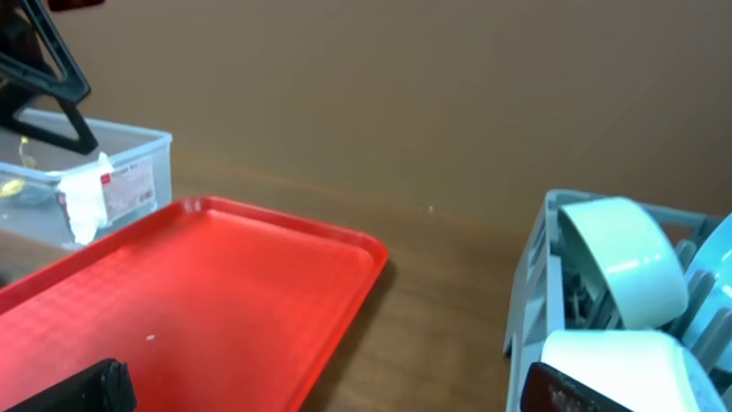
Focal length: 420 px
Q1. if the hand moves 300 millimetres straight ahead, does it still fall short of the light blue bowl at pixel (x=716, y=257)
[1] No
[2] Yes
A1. 1

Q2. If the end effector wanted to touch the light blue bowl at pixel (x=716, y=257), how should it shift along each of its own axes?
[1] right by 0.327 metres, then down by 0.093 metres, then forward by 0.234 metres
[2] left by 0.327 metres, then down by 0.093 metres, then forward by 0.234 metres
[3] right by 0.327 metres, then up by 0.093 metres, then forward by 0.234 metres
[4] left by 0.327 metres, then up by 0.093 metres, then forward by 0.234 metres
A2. 1

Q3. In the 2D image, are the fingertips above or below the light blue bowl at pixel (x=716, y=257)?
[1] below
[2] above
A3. 1

